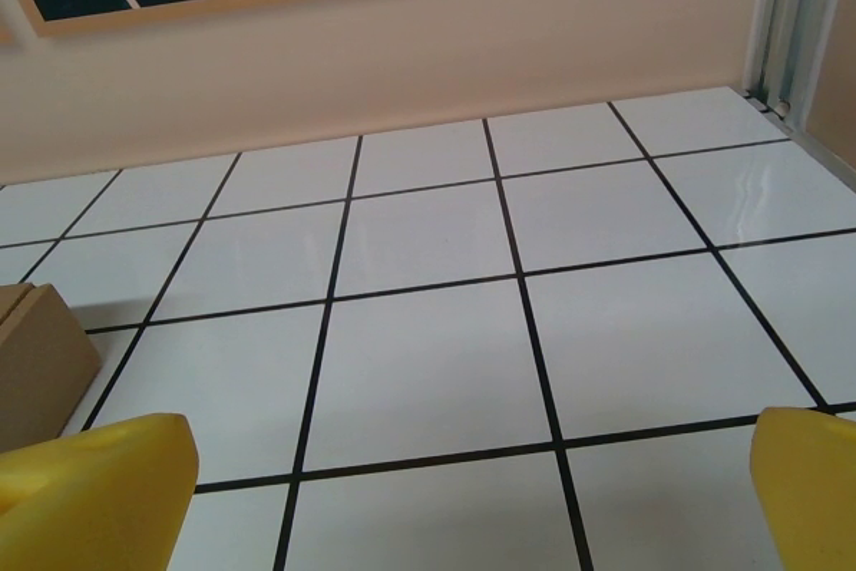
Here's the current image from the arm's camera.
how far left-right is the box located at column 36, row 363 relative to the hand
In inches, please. Maybe 7.0 inches to the left.
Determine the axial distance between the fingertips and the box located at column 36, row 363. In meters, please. About 0.117 meters along the axis.
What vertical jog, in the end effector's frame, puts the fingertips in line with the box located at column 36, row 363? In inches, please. It's 3.2 inches down in the gripper's frame.
